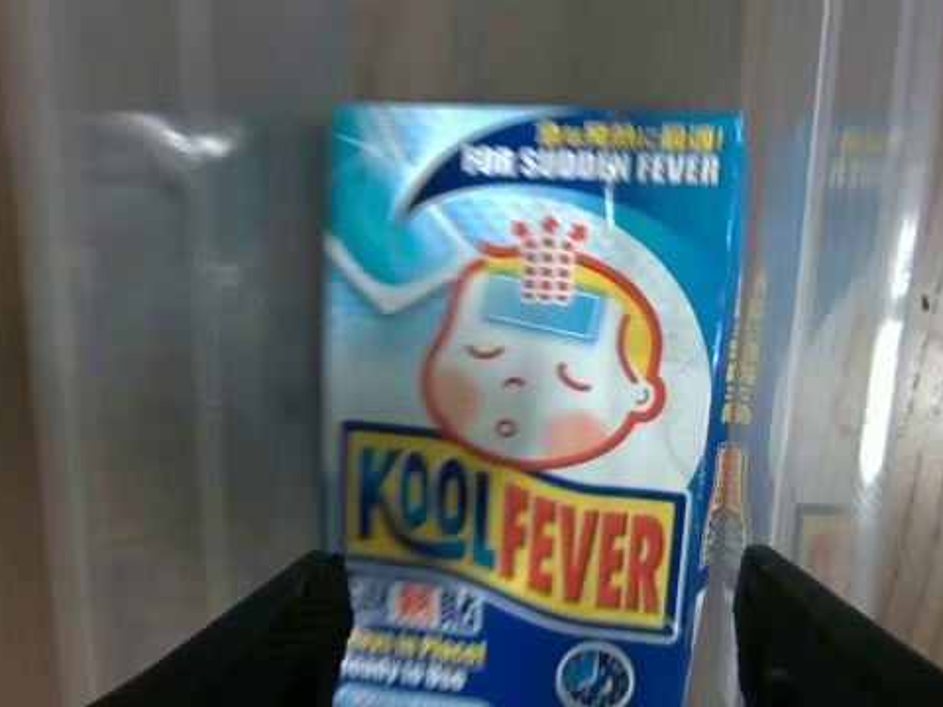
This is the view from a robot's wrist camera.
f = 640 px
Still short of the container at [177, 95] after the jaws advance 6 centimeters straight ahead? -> Yep.
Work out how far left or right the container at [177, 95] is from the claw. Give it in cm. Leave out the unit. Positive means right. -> -10.9
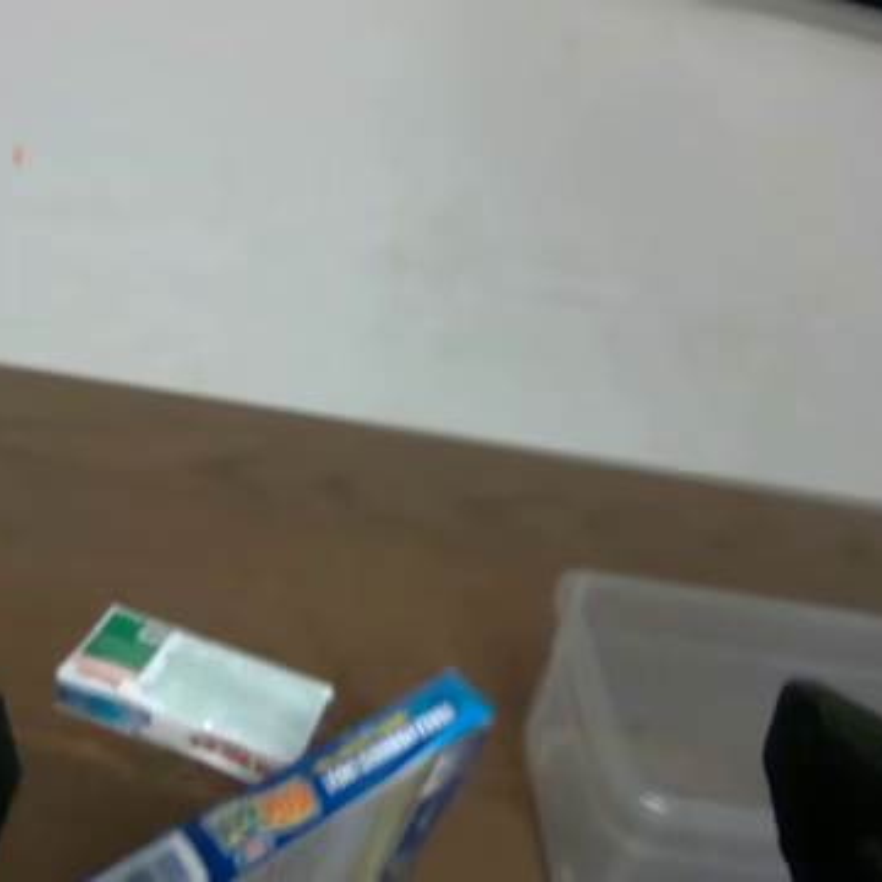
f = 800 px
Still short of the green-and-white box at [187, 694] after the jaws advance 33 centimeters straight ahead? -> Nope.
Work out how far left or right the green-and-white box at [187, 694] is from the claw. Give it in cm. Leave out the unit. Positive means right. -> -8.5
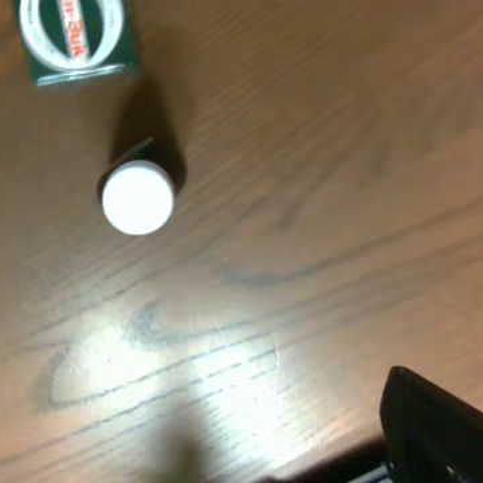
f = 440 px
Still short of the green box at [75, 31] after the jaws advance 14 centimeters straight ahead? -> Yep.
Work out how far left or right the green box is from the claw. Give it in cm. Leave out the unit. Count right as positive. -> -6.1
